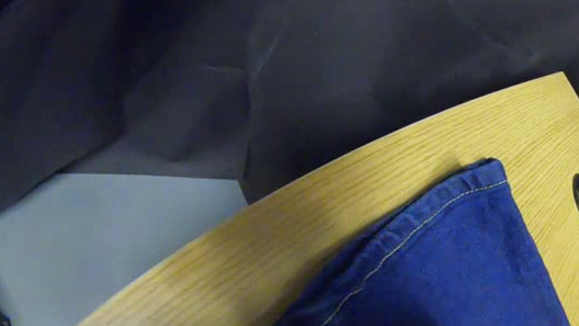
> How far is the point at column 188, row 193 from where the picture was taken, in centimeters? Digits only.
90.7
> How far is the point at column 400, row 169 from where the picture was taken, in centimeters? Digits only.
18.7
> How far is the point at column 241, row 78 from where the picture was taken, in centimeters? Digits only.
61.2
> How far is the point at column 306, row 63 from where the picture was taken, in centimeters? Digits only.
54.4
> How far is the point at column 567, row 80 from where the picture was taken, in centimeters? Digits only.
37.4
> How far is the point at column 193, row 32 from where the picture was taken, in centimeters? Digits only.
51.4
